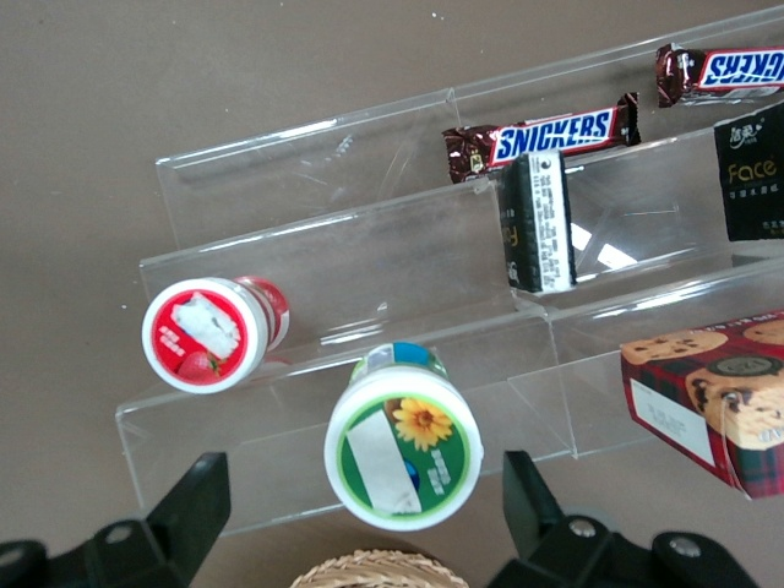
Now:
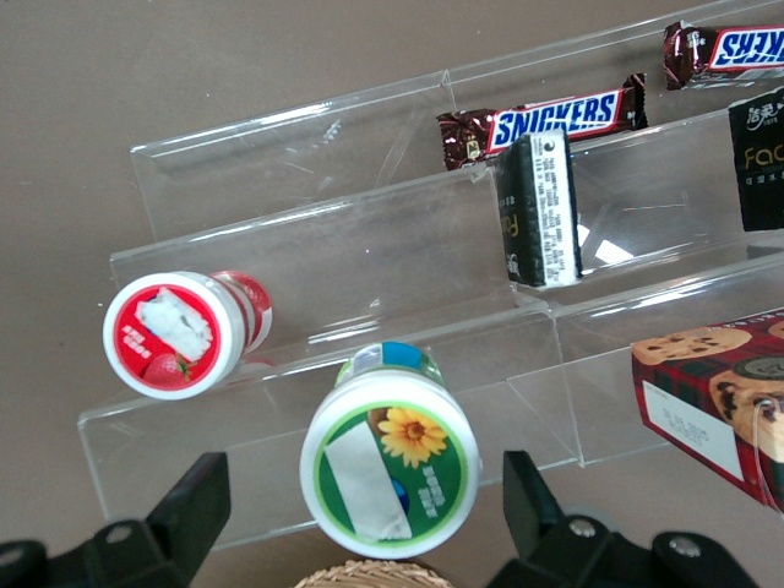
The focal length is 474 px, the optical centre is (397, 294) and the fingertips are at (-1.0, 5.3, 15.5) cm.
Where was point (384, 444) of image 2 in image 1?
[397, 430]
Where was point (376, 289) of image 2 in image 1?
[386, 294]
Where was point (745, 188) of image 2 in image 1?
[729, 201]
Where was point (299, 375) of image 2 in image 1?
[316, 372]
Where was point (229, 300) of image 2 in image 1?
[255, 304]
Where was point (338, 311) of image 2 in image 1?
[350, 314]
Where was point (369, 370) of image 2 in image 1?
[383, 366]
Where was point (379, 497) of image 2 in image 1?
[393, 477]
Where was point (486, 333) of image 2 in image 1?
[488, 335]
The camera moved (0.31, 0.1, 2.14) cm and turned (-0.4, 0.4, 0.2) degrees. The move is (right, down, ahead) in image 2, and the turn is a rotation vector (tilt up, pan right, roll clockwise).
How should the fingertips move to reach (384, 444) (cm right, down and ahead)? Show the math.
In image 1: (397, 430)
Lens distortion: small
Corrected for the turn = (397, 430) rotated by (0.4, -0.4, -0.2) degrees = (394, 426)
Shift in y = 426 − 444 = -18 px
Pixels from centre = 426 − 294 = 132 px
Depth = (focal length × move down − pixels from centre × move ahead) / shift = (474 × 0.1 − 132 × 2.14) / (-18) = (47.4 − 282.48) / (-18) = -235.08 / (-18) = 13.1 cm
Right of the camera = (x − centre x) × depth / focal length = (384 − 397) × 13.1 / 474 = -0.4 cm
Down from the camera = (y − centre y) × depth / focal length = (444 − 294) × 13.1 / 474 = 4.1 cm
From the fingertips = (right, down, depth) − fingertips = (-0.4, 4.1, 13.1) − (-1.0, 5.3, 15.5) = (0.6, -1.2, -2.4) cm
Between the fingers? maybe
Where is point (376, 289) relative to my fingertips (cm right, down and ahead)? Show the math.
In image 1: (386, 294)
Lens distortion: small
Corrected for the turn = (386, 294) rotated by (0.4, -0.4, -0.2) degrees = (383, 291)
Shift in x = 383 − 376 = 7 px, too small to triangulate
Estimated depth ≈ 35.2 cm
Right of the camera = (x − centre x) × depth / focal length = (376 − 397) × 35.2 / 474 = -1.6 cm
Down from the camera = (y − centre y) × depth / focal length = (289 − 294) × 35.2 / 474 = -0.4 cm
From the fingertips = (right, down, depth) − fingertips = (-1.6, -0.4, 35.2) − (-1.0, 5.3, 15.5) = (-0.6, -5.7, 19.7) cm
Between the fingers? no
